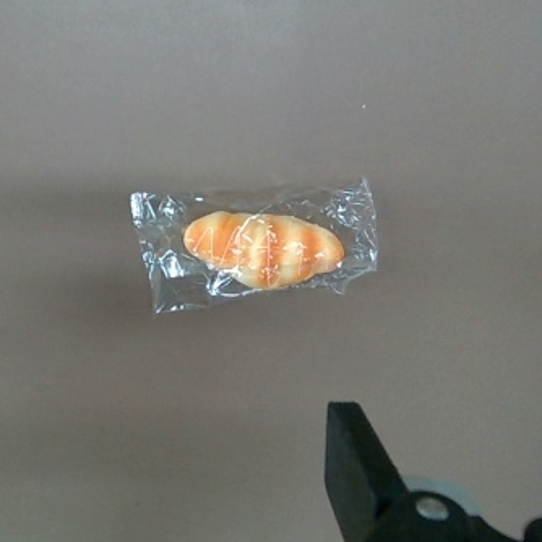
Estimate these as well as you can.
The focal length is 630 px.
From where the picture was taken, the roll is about 50.9 centimetres away.
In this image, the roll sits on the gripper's right.
